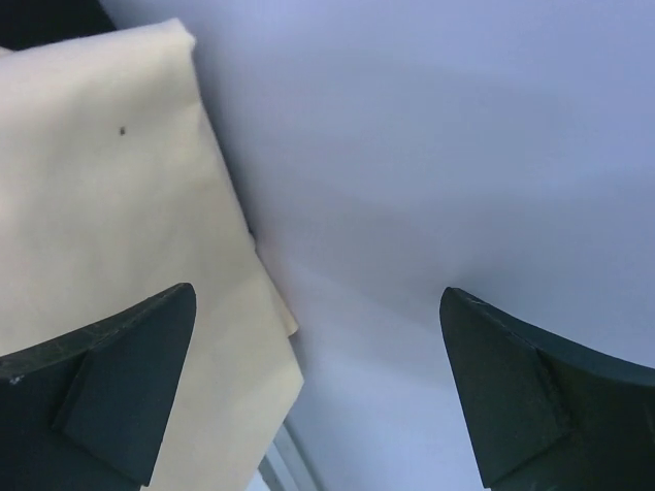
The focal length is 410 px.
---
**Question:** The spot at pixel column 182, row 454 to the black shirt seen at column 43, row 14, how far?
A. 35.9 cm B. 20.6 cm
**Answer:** B.

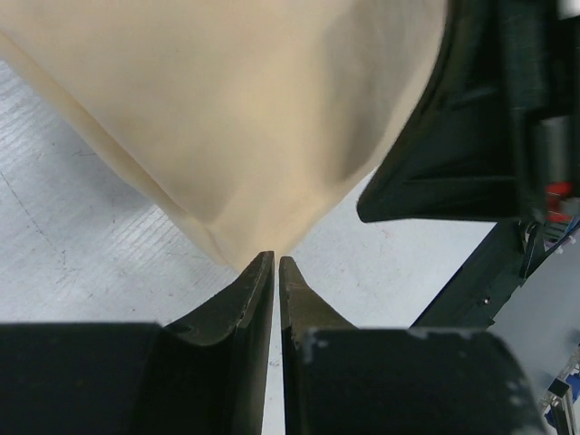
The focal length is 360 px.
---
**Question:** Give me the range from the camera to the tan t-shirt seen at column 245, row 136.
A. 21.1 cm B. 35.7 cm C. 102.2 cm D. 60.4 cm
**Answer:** A.

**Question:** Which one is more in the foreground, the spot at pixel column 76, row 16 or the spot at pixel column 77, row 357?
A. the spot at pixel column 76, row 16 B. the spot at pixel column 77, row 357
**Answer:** B.

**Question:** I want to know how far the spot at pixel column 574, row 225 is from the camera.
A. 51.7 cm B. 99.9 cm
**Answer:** A.

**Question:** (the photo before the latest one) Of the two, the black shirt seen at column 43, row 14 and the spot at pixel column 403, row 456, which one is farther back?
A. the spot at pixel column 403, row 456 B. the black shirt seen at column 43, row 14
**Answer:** A.

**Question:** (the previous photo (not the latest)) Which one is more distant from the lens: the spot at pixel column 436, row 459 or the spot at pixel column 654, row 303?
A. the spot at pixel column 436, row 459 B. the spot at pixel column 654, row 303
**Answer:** A.

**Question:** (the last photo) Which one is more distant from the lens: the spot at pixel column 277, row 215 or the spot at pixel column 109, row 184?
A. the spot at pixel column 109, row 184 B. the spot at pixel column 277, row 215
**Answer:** B.

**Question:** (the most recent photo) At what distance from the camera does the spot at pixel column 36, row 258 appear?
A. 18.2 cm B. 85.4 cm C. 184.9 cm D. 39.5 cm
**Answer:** A.

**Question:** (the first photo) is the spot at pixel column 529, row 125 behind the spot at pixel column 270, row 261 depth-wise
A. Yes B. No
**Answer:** B.

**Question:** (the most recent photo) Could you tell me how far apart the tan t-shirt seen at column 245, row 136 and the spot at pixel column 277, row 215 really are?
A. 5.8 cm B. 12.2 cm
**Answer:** A.

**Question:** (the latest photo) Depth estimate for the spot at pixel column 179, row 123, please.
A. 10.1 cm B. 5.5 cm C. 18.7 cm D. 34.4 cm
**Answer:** C.

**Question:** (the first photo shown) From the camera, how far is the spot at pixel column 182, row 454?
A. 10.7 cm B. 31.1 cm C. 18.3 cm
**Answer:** C.

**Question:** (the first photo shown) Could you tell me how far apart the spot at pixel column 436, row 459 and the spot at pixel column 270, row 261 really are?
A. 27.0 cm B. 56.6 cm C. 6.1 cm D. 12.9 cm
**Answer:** D.

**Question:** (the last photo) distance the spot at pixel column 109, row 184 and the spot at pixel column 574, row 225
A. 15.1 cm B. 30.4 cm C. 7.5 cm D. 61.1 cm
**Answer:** D.

